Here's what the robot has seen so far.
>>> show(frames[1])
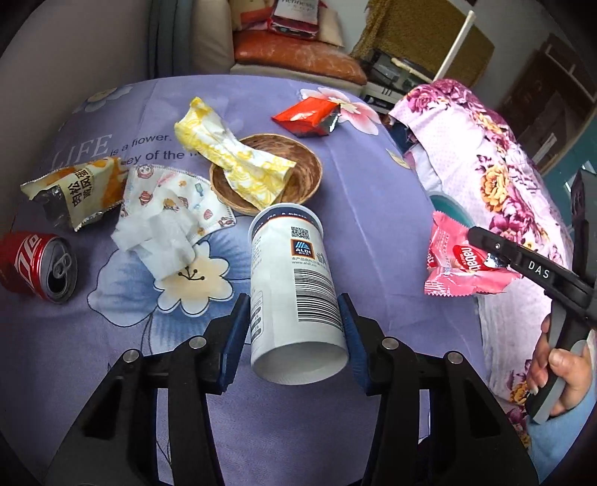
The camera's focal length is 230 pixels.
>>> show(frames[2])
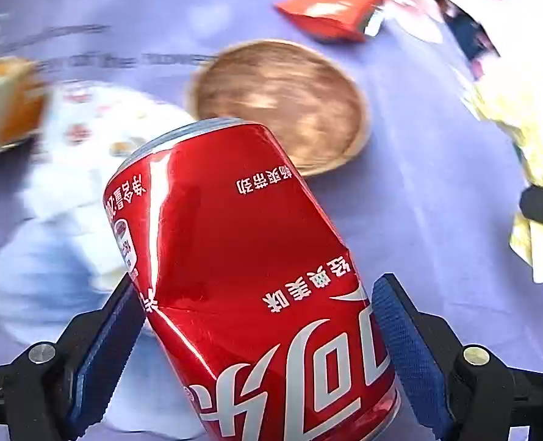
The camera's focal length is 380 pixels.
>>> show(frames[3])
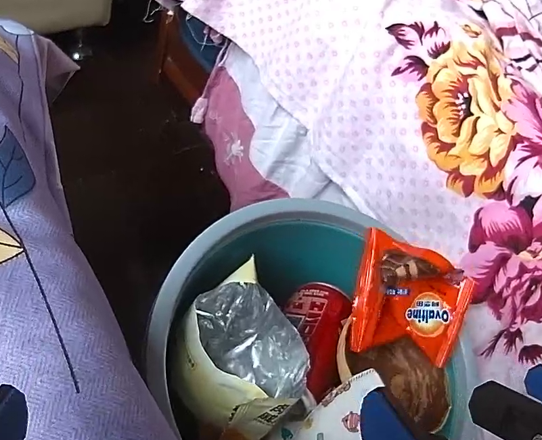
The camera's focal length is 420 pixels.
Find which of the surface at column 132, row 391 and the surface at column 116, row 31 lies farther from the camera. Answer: surface at column 116, row 31
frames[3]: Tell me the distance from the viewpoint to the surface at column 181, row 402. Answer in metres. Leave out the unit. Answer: 0.22
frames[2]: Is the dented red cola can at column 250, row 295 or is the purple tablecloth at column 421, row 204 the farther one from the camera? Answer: purple tablecloth
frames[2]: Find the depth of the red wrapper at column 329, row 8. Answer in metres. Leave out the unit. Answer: 0.26
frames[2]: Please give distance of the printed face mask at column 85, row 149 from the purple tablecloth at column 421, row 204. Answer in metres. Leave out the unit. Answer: 0.21
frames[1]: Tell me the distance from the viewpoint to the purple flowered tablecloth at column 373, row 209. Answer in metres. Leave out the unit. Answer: 0.25
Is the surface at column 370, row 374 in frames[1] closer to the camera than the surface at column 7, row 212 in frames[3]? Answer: Yep
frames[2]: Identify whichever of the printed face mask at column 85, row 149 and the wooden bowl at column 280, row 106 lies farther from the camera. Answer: wooden bowl
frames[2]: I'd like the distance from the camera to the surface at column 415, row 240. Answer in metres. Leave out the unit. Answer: 0.23
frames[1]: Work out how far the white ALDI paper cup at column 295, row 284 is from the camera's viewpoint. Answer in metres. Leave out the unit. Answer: 0.10
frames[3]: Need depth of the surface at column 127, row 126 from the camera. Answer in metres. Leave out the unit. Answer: 0.91
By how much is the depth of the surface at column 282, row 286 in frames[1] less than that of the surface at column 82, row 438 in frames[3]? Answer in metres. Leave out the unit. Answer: 0.02
